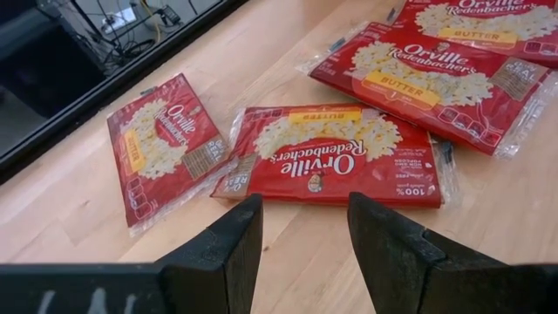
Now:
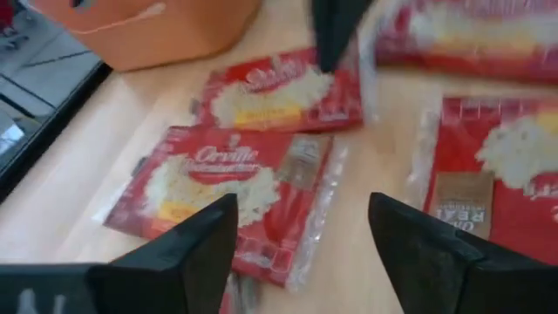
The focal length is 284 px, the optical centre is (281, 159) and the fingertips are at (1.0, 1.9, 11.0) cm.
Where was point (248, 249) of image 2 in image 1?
[461, 121]
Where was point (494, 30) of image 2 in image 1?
out of view
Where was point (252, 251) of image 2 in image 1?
[463, 123]
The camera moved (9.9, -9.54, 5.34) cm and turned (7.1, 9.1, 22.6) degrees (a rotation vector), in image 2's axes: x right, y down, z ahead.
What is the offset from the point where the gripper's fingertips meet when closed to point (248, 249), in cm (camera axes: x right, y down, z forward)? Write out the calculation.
Same point in image 1: (461, 121)
Lens distortion: small
Without the rotation = (461, 121) rotated by (-7.1, -9.1, -22.6) degrees = (383, 106)
Shift in y = 106 − 249 = -143 px
Pixels from centre = 106 − 159 = -53 px
Depth = (focal length × move down − pixels from centre × move ahead) / shift = (284 × (-9.54) − (-53) × 5.34) / (-143) = (-2709.36 − (-283.02)) / (-143) = -2426.34 / (-143) = 17.0 cm
Right of the camera = (x − centre x) × depth / focal length = (248 − 281) × 17.0 / 284 = -2.0 cm
Down from the camera = (y − centre y) × depth / focal length = (249 − 159) × 17.0 / 284 = 5.4 cm
Offset = (right, down, depth) − fingertips = (-2.0, 5.4, 17.0) − (1.0, 1.9, 11.0) = (-3.0, 3.5, 6.0) cm
Would closing now pinch that exact spot? no
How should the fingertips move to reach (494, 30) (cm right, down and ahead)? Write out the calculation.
Same point in image 1: out of view, so can't triangulate
Depth by eye ≈ 20.4 cm
Right of the camera ≈ 15.6 cm
Down from the camera ≈ -9.5 cm
Offset = (right, down, depth) − fingertips = (15.6, -9.5, 20.4) − (1.0, 1.9, 11.0) = (14.6, -11.4, 9.4) cm
Would closing now pinch that exact spot? no
